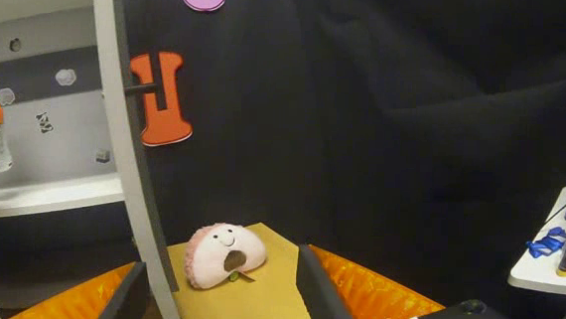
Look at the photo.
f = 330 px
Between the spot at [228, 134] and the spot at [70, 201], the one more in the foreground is the spot at [70, 201].
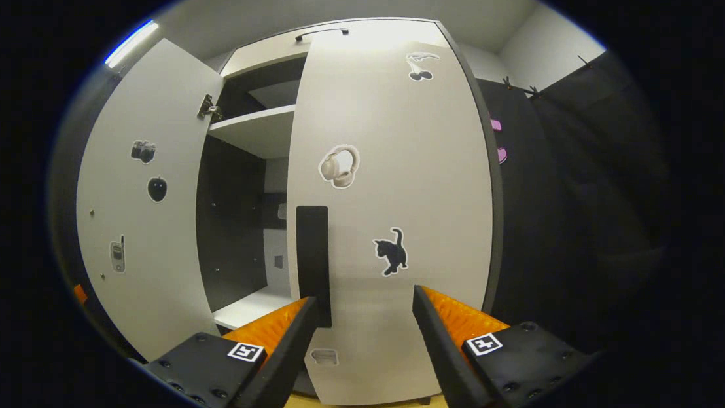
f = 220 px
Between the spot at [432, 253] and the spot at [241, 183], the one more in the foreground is the spot at [432, 253].
